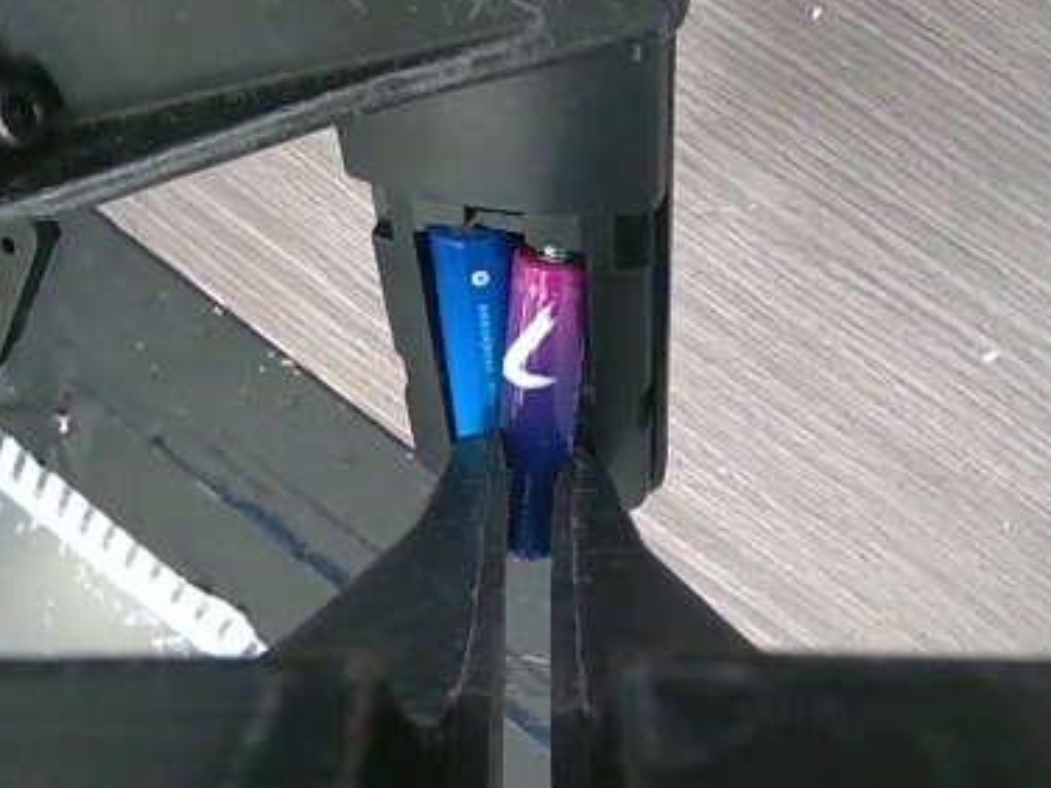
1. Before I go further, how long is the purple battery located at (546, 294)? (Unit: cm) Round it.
4
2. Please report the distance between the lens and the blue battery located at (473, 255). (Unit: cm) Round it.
13
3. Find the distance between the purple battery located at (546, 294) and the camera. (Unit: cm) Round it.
13
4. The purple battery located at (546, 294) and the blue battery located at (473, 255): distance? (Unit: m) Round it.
0.01
